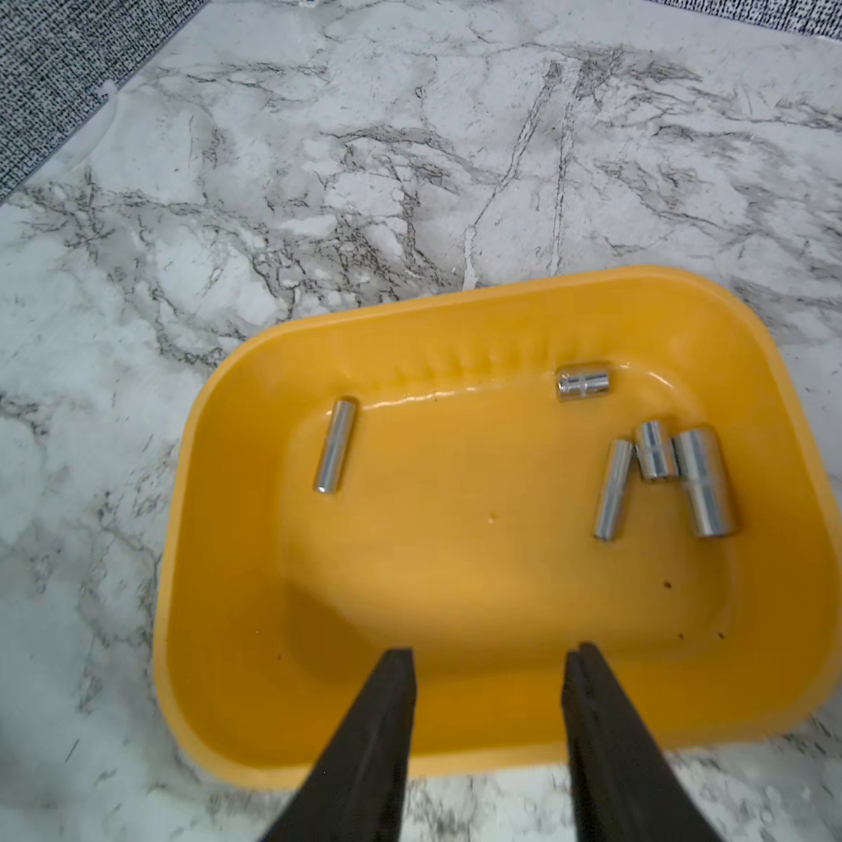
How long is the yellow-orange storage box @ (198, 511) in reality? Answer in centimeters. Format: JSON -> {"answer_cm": 24.3}
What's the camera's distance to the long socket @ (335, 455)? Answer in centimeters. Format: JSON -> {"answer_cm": 24.4}
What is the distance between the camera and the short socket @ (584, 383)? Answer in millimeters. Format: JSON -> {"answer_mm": 240}
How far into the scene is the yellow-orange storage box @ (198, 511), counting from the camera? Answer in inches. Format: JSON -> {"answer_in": 7.6}
